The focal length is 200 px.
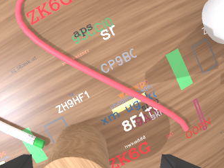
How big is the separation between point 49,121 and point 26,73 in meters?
0.06

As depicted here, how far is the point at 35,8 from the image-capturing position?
0.607 feet

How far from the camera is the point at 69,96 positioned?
0.20m

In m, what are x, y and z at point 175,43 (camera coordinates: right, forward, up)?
(0.070, 0.203, 0.044)

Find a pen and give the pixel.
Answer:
[5, 127]

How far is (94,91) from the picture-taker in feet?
0.66

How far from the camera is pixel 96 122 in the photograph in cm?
20.5

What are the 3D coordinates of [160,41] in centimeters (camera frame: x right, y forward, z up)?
(5.2, 20.1, 4.5)

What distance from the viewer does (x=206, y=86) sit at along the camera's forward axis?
21.3cm

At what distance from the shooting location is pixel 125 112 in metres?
0.21

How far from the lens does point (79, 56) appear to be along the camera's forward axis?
0.641ft

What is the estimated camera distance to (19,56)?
0.621 ft
